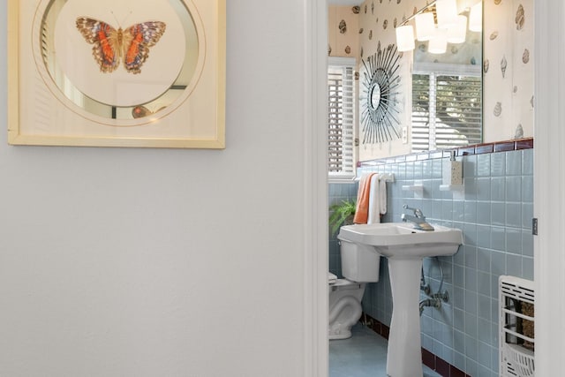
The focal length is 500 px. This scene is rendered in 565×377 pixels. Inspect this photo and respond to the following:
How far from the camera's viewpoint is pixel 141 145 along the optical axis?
1263mm

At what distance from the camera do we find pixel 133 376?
128 centimetres

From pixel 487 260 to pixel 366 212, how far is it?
1369mm

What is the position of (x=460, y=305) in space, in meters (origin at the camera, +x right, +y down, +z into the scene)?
(1.01, 0.66, 2.83)

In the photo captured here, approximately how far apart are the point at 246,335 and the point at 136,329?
0.29 m

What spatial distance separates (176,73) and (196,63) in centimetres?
6

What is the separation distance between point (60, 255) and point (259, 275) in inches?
19.9

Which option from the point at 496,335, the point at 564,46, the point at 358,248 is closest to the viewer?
the point at 564,46

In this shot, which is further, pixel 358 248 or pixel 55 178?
pixel 358 248

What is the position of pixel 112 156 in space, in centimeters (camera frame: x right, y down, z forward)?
(-43, -8, 126)

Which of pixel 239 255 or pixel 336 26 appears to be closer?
pixel 239 255

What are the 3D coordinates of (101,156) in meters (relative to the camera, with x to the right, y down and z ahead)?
(-0.46, -0.08, 1.26)

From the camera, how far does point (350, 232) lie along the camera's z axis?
9.89ft

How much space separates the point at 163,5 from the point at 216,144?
14.6 inches

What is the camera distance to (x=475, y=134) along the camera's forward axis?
2.71 m

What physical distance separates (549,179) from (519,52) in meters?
0.97

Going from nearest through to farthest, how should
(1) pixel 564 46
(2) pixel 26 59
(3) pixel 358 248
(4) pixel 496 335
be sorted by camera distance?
(2) pixel 26 59, (1) pixel 564 46, (4) pixel 496 335, (3) pixel 358 248

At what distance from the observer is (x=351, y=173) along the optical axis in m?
4.39

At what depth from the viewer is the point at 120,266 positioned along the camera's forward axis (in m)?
1.27

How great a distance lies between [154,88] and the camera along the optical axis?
127cm

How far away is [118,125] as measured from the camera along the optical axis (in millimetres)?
1256

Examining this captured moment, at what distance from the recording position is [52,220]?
124cm
